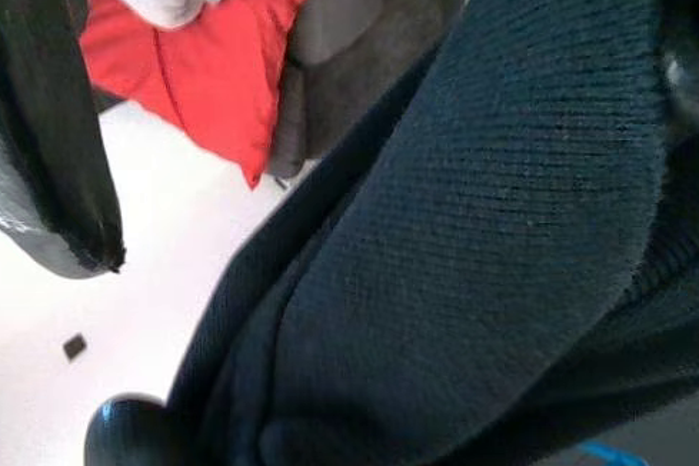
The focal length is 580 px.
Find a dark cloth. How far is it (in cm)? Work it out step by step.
Position in the image: (496, 279)
Edge pixels: (209, 451), (662, 133)
Size in the image = sqrt((662 - 209)^2 + (451 - 133)^2) = 553 px
True size ≈ 6.8 cm
Depth = focal length * true size / size in the image = 580 * 6.8 / 553 = 7.1 cm
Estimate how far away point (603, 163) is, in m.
0.060
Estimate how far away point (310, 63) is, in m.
0.913
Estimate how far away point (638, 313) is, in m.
0.077
